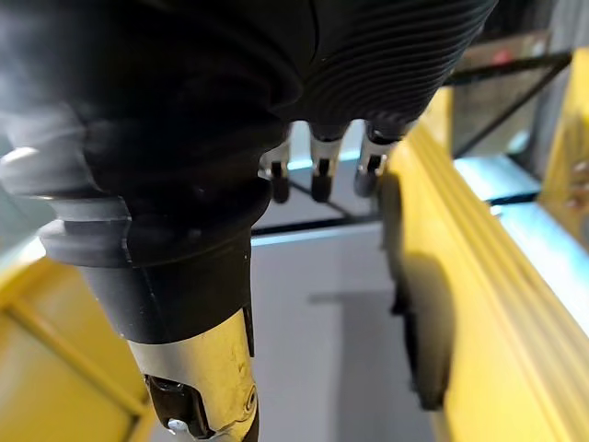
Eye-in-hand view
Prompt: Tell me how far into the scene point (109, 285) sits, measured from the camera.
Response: 2.6 in

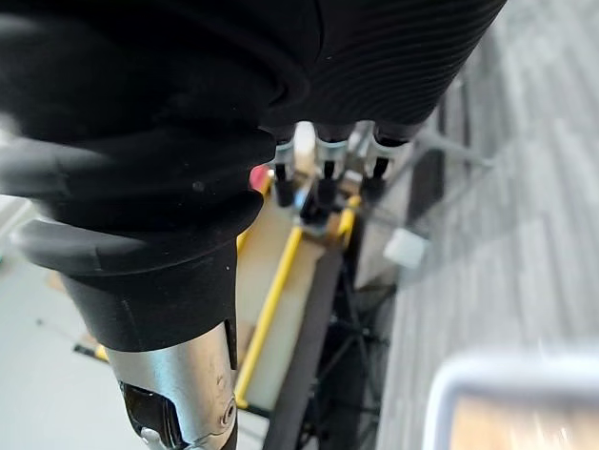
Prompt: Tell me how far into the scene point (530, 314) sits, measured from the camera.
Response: 30.3 in

